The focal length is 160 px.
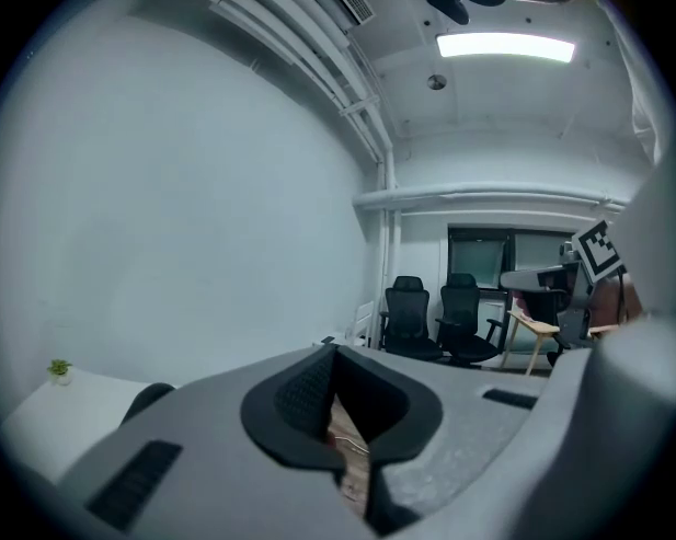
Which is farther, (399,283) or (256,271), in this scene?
(399,283)

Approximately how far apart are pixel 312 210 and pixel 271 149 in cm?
61.4

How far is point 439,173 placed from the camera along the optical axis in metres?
1.82

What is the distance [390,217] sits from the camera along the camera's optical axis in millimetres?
2241

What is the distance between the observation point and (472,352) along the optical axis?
1245 millimetres

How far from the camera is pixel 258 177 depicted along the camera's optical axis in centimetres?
94.2

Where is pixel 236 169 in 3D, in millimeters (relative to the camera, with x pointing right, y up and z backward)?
(-615, 612, -808)

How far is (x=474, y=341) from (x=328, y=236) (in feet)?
6.51

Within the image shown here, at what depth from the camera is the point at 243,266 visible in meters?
0.93

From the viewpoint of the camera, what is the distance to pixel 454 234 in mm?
2153

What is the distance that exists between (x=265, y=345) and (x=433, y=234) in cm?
233.6

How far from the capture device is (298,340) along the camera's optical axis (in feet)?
4.48

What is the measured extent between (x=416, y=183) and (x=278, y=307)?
2239 mm

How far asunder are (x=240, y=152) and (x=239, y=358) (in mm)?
1323

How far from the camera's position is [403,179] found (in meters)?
2.04

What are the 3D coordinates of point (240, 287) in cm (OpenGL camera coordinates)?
(-59.7, -10.9, -91.9)

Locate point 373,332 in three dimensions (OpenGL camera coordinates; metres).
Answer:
(0.507, -0.904, -2.276)

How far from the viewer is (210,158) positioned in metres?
0.67

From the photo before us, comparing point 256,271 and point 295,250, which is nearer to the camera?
point 256,271

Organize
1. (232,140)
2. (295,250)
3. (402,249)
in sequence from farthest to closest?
(402,249), (295,250), (232,140)

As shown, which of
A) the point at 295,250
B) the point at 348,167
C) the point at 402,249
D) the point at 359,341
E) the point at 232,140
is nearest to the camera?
the point at 232,140

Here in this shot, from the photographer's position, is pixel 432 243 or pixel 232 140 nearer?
pixel 232 140

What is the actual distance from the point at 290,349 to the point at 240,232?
100.7 centimetres
